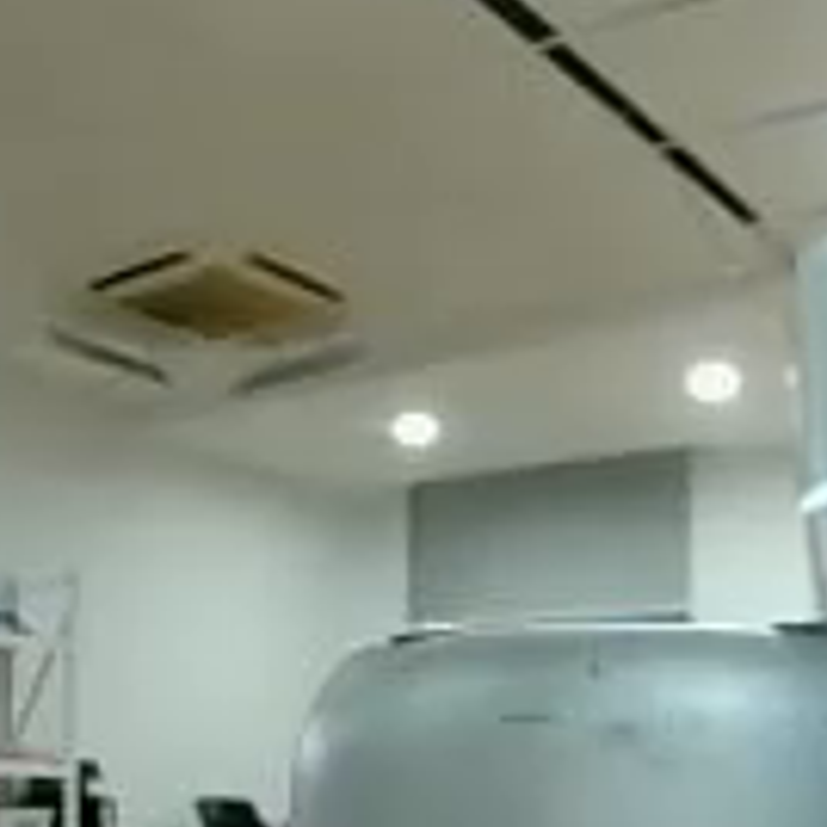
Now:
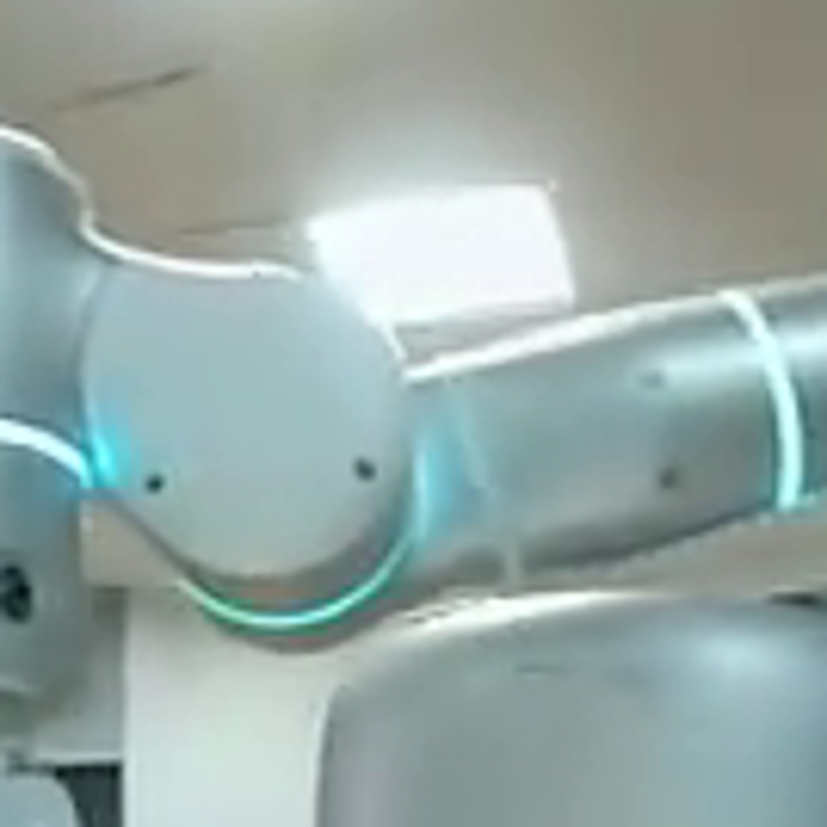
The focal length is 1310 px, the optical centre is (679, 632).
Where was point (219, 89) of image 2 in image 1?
out of view
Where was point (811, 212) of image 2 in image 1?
out of view
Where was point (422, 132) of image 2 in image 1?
out of view
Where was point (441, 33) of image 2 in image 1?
out of view
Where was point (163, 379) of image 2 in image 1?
out of view
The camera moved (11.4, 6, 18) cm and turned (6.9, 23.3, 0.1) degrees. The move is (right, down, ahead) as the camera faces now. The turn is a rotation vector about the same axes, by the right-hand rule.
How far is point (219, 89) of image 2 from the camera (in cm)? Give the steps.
Same point in image 1: out of view, so can't triangulate
Depth by eye ≈ 245.7 cm
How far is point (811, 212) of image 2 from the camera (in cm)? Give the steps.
Same point in image 1: out of view, so can't triangulate
Depth by eye ≈ 320.1 cm
